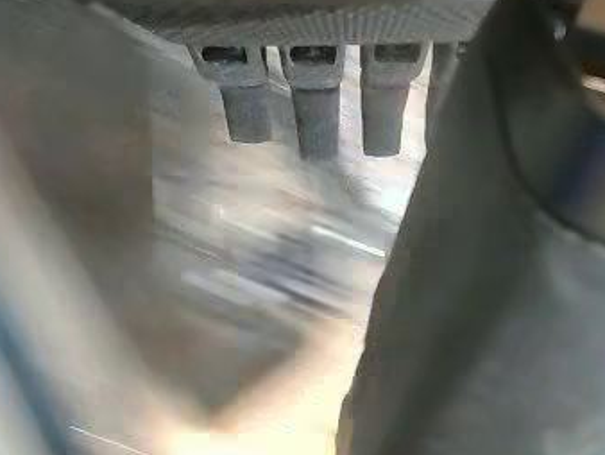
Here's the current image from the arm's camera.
depth from camera for point (419, 303)
(in m)
0.068 m
From the camera, how far is point (502, 278) (m)?
0.054 m
What distance is point (564, 375) from the camera at (m)?
0.058 m
